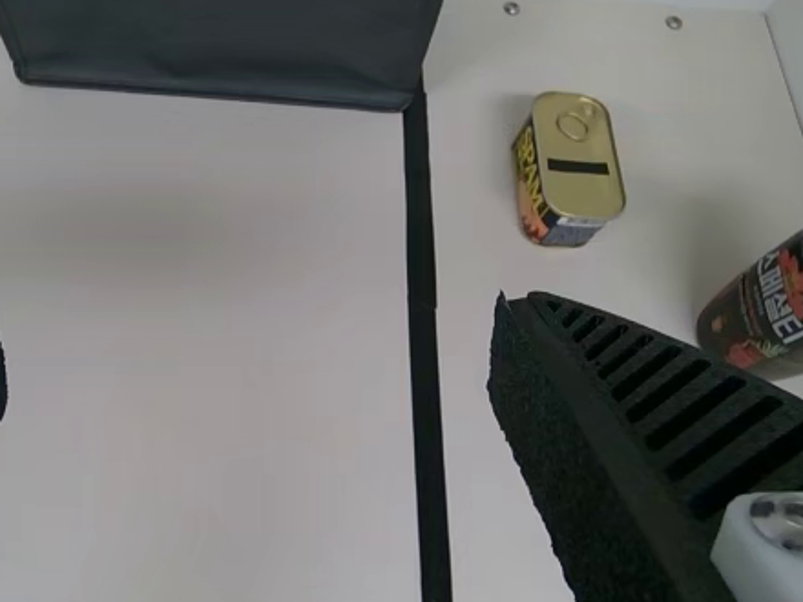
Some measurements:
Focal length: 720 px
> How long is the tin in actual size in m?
0.107
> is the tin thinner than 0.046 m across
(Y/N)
N
